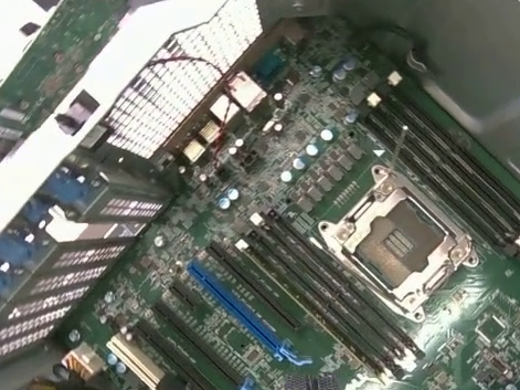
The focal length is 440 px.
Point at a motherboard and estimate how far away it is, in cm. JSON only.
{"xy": [346, 238], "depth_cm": 31.5}
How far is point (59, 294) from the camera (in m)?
0.281
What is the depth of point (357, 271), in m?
0.320
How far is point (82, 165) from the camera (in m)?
0.218
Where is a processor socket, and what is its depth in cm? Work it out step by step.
Pixel: (395, 240)
Endpoints: (356, 203), (442, 283)
Span in the image = sqrt((442 - 356)**2 + (283 - 203)**2) = 117 px
Actual span ~ 8.4 cm
Distance from the camera = focal length * actual span / span in the image = 440 * 8.4 / 117 = 31.6 cm
